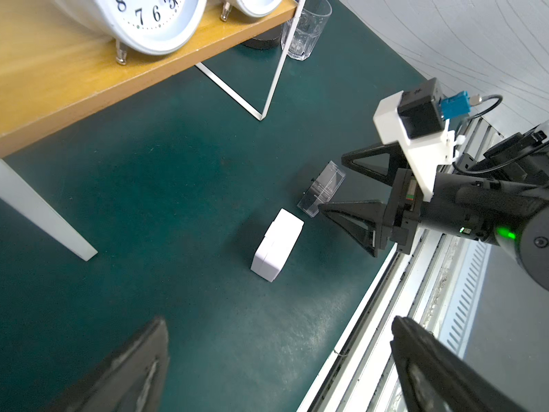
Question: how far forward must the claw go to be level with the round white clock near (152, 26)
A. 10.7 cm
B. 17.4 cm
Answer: A

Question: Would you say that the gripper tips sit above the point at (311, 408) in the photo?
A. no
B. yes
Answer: B

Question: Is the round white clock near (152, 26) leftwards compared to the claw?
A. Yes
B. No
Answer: A

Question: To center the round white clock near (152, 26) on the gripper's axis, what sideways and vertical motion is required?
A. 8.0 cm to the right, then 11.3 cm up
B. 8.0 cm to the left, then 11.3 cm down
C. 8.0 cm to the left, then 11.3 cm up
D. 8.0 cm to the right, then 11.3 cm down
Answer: C

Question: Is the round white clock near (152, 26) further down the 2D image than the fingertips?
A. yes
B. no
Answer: B

